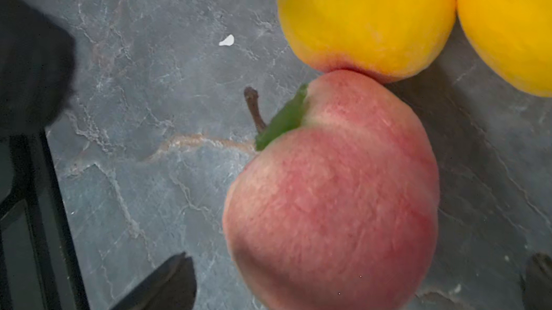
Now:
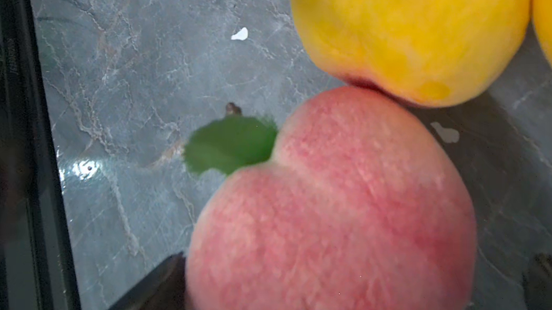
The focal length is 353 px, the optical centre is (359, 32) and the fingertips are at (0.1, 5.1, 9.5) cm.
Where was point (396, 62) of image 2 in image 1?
[360, 45]
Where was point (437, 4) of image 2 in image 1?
[386, 0]
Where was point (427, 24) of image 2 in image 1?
[381, 15]
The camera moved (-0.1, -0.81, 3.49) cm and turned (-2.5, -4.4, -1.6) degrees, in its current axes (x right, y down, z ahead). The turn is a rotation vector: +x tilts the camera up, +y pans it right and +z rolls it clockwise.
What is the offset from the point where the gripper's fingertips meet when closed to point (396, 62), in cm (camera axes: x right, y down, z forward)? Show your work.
In image 1: (360, 45)
Lens distortion: small
Corrected for the turn = (360, 45) rotated by (2.5, 4.4, 1.6) degrees = (387, 30)
Shift in y = 30 - 62 = -32 px
Pixels from centre = 30 - 32 = -2 px
Depth = (focal length * move down - pixels from centre * move ahead) / shift = (353 * (-0.81) - (-2) * 3.49) / (-32) = (-285.93 - (-6.98)) / (-32) = -278.95 / (-32) = 8.7 cm
Right of the camera = (x - centre x) * depth / focal length = (396 - 359) * 8.7 / 353 = 0.9 cm
Down from the camera = (y - centre y) * depth / focal length = (62 - 32) * 8.7 / 353 = 0.7 cm
Offset = (right, down, depth) - fingertips = (0.9, 0.7, 8.7) - (0.1, 5.1, 9.5) = (0.8, -4.4, -0.8) cm
Between the fingers? no
